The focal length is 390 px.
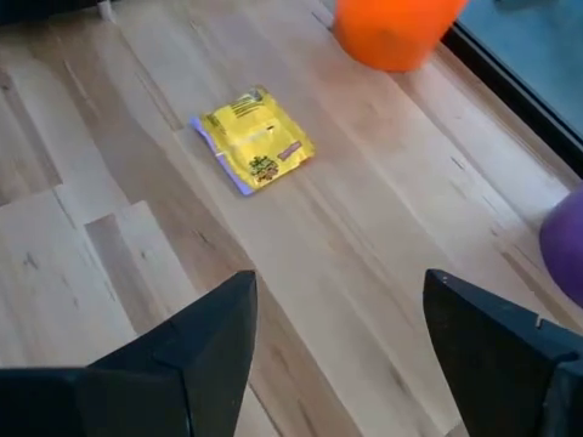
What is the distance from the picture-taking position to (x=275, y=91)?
1.199ft

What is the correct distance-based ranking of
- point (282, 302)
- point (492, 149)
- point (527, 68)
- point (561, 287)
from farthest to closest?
point (527, 68) → point (492, 149) → point (561, 287) → point (282, 302)

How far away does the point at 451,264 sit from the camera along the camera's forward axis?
0.306m

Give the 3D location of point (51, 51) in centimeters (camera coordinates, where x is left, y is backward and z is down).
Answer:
(20.9, -35.1, -14.6)

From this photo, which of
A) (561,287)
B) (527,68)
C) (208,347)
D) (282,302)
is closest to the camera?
(208,347)

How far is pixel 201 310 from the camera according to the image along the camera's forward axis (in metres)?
0.079

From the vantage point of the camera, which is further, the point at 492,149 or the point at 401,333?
the point at 492,149

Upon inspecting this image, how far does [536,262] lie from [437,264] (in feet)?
0.294

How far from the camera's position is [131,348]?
0.209 feet

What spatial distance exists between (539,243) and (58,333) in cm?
36.8

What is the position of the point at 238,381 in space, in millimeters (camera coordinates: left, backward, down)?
(12, -87, 36)

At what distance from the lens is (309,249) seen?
0.296m

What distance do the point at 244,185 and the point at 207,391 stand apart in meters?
0.250

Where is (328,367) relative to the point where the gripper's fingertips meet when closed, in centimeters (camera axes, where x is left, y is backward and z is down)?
(-0.9, -15.0, 7.9)

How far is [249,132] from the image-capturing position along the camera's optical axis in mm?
326

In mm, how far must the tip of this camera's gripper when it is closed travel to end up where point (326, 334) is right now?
171

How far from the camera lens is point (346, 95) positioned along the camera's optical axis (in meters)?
0.377

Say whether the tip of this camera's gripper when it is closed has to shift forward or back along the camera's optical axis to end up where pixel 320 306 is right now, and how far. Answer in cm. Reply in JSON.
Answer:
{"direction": "forward", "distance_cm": 16.8}

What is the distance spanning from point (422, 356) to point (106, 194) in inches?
10.01

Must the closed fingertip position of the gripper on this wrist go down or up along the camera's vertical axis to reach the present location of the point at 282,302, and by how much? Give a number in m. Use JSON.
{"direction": "down", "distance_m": 0.040}

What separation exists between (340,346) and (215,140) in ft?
0.608

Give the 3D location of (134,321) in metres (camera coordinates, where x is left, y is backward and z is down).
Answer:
(0.100, -0.256, 0.066)

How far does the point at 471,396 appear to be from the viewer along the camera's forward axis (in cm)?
8.0

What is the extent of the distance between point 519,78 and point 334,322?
0.327 metres

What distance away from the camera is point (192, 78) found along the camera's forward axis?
359 millimetres

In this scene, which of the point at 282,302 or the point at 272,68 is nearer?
the point at 282,302
